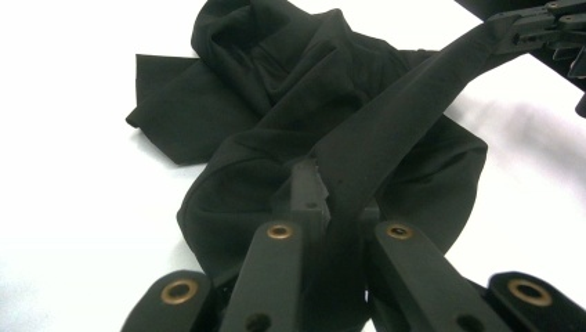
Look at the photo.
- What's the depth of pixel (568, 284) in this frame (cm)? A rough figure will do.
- The z-distance from the camera to pixel (568, 284) is 22cm.
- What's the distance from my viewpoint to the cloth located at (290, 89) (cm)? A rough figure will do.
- The distance from the camera to the cloth located at (290, 89) is 20cm.
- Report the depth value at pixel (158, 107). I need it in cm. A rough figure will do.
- The distance between the lens and pixel (158, 107) is 18cm.
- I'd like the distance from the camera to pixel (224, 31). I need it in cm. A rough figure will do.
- In camera coordinates, pixel (224, 31) has a depth of 20cm.
